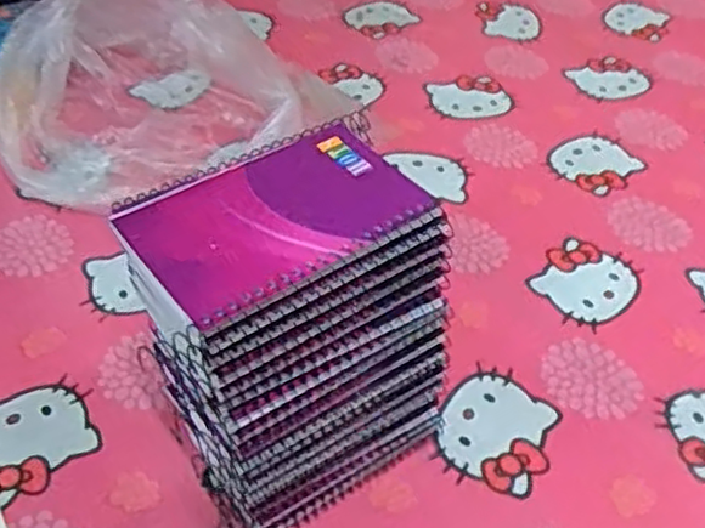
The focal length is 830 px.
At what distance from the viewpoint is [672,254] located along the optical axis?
65.6 centimetres

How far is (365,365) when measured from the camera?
16.49 inches

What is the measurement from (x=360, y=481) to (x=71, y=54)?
18.56 inches

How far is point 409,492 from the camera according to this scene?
497 millimetres

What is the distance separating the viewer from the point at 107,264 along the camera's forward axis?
62.2cm

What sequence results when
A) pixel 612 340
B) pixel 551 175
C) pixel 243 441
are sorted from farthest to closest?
pixel 551 175, pixel 612 340, pixel 243 441

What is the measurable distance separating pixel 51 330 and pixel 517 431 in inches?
12.66

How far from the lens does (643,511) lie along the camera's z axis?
0.496 meters

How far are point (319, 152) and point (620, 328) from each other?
0.301m

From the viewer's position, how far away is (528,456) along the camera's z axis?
51.9 centimetres

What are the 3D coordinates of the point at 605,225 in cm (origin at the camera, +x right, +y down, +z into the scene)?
(20.6, -3.2, 67.3)

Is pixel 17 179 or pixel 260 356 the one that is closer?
pixel 260 356

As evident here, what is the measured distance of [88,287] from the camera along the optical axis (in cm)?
60.8

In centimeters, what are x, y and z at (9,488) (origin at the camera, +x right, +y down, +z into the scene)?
(-20.2, 13.2, 49.0)

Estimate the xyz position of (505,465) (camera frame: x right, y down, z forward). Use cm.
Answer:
(9.4, 12.4, 51.5)

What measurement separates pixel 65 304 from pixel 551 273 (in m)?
0.361

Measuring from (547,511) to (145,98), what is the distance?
0.529 metres

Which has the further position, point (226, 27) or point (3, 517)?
point (226, 27)

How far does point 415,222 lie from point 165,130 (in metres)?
0.403

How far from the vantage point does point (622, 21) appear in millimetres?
932

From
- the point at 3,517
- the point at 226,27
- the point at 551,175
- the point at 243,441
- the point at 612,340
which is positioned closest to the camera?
the point at 243,441

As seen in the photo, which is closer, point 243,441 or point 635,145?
point 243,441

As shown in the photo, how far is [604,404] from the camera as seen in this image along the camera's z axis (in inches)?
21.62
